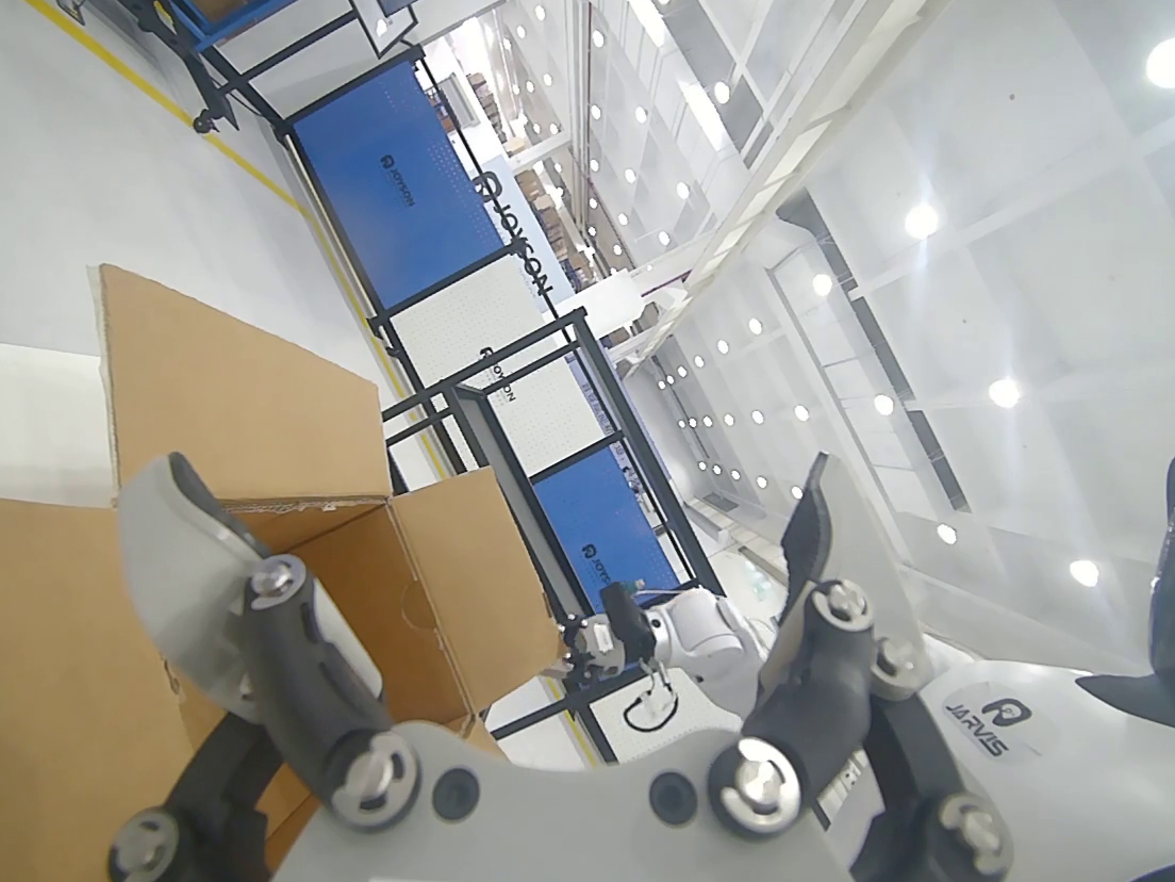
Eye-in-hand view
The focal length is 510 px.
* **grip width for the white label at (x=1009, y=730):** 8.3 cm
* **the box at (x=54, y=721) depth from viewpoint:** 14.7 cm
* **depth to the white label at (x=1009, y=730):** 37.5 cm
